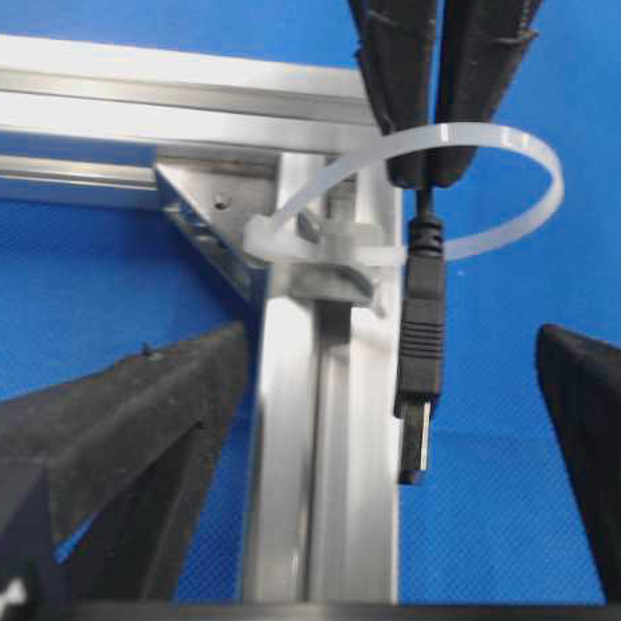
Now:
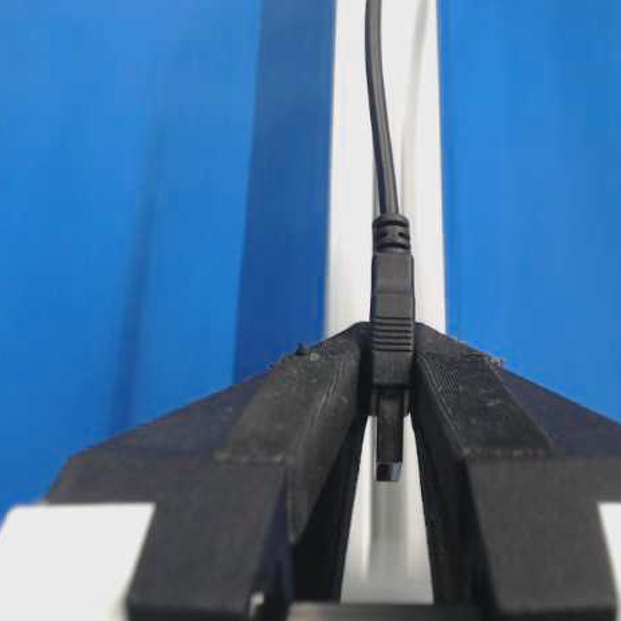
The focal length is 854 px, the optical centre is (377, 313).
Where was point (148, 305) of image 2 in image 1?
out of view
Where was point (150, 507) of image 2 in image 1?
out of view
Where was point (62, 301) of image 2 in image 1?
out of view
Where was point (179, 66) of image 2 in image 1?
out of view
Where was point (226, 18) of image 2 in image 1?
out of view
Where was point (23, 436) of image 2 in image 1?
out of view
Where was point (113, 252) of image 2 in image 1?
out of view
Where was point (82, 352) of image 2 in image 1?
out of view
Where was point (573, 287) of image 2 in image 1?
out of view
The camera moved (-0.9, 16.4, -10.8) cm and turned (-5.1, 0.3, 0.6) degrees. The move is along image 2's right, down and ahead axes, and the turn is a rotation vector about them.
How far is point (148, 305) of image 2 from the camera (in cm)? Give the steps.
Match in image 1: out of view, so can't triangulate
Depth by eye ≈ 22.1 cm
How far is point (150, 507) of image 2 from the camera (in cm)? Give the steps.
Match in image 1: out of view, so can't triangulate
Depth by eye ≈ 6.9 cm
